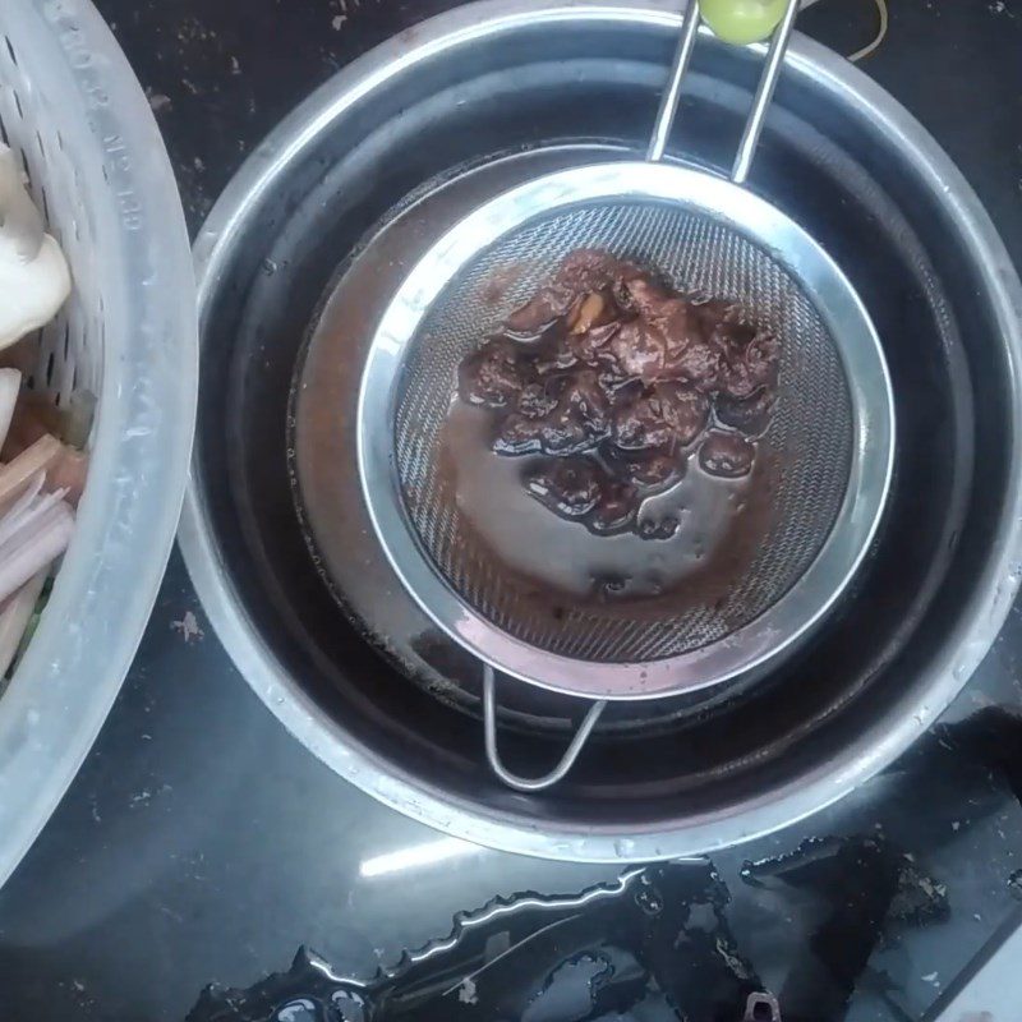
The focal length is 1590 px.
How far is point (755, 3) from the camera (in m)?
0.39
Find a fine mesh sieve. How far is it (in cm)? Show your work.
Location: (778, 451)
Endpoints: (410, 512), (839, 363)
Apparent span = √((839 - 410)² + (512 - 363)²) = 454 px
Physical span ≈ 12.8 cm
Depth = focal length × physical span / apparent span = 1590 × 12.8 / 454 = 44.8 cm
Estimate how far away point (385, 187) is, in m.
0.45
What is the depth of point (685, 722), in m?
0.46
